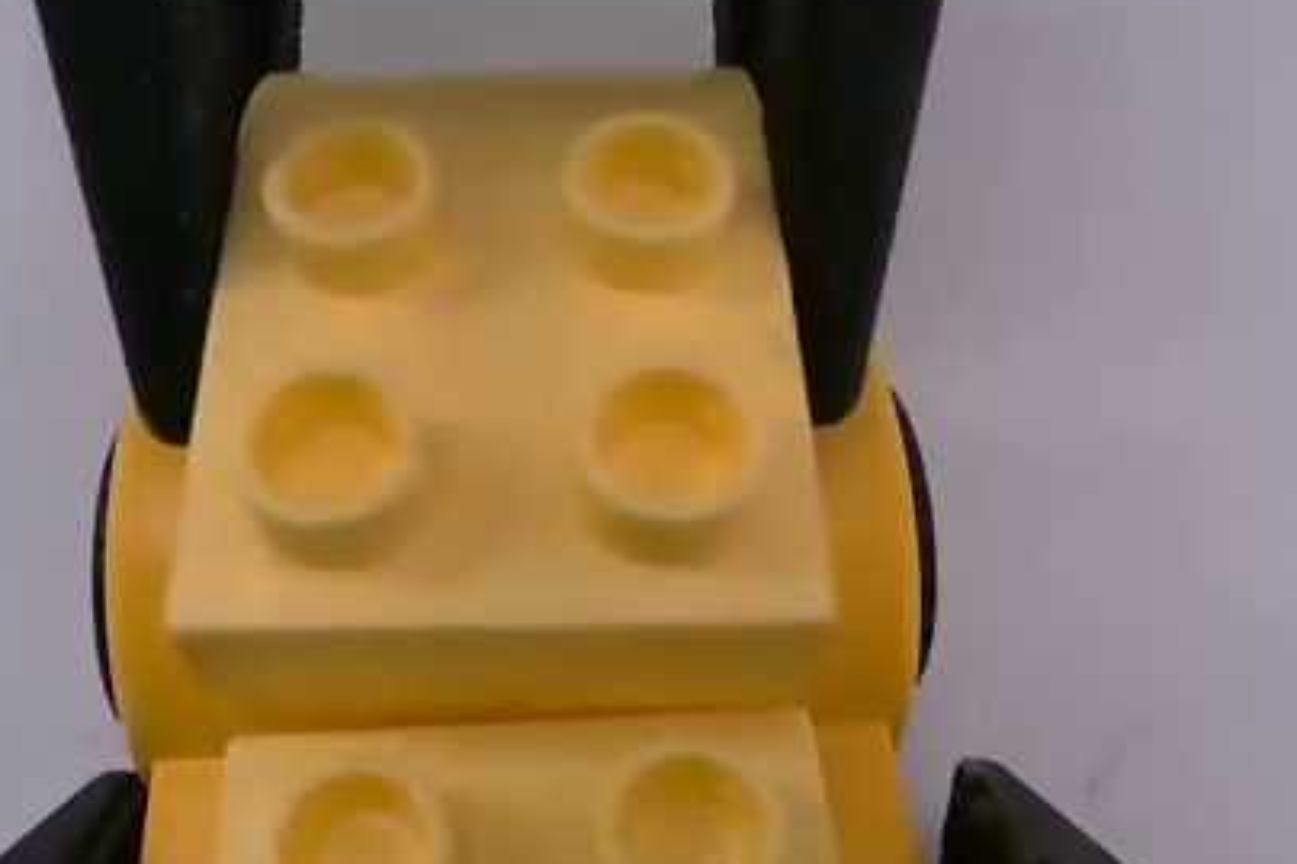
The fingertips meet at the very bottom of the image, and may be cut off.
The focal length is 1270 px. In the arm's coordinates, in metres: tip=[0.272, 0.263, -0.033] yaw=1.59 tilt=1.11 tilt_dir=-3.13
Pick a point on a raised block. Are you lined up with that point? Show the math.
Raised block: at (499, 335)
Where the gripper would land if lowered vertically: (549, 842)
Offset right in the image ≈ -0.003 m
Offset up in the image ≈ 0.015 m
Image right, in the arm's axes = (cos(yaw), sin(yaw)) = (cos(1.59), sin(1.59)) = (-0.019, 1.000)
Image up, in the arm's axes = (-sin(yaw), cos(yaw)) = (-1.000, -0.019)
Move = offset right * image right + offset up * image up = -0.003 * (-0.019, 1.000) + 0.015 * (-1.000, -0.019) = (-0.015, -0.003) m
Target = tip + move = (0.272, 0.263) + (-0.015, -0.003) = (0.257, 0.260) m
Length of the move = sqrt((-0.015)^2 + (-0.003)^2) = 0.015 m
Lined up (within 0.02 m)? 0.015 < 0.02, so yes
